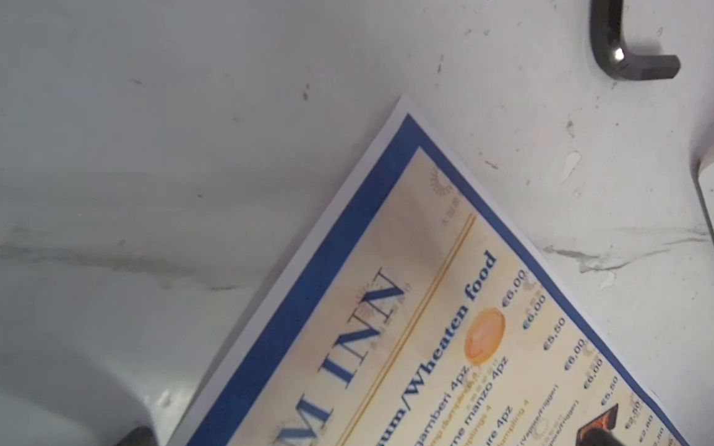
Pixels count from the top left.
| 3D dist the spot at pixel (474, 270) to the spot at pixel (663, 194) | 10.5 centimetres |
| distance between the spot at pixel (309, 44) and the spot at pixel (177, 118) | 3.2 centimetres |
| the spot at pixel (474, 270) camera distance | 13.0 centimetres |
| depth at the spot at pixel (663, 194) | 17.0 centimetres |
| distance camera to the spot at pixel (309, 44) | 9.4 centimetres |
